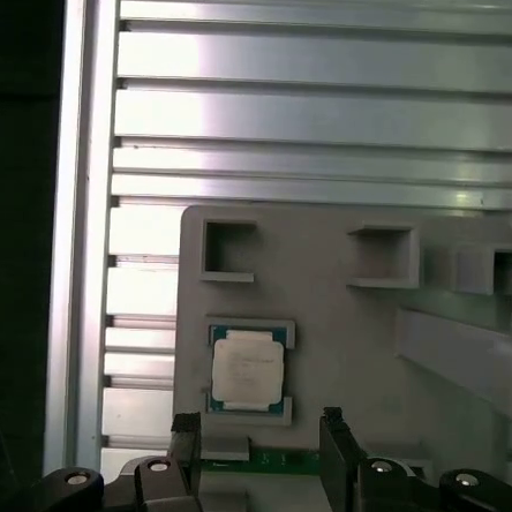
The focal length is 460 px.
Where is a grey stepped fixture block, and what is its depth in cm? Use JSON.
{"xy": [388, 245], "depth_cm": 29.2}
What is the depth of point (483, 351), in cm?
18.4
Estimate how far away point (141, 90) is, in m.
0.308
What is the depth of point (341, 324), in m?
0.296
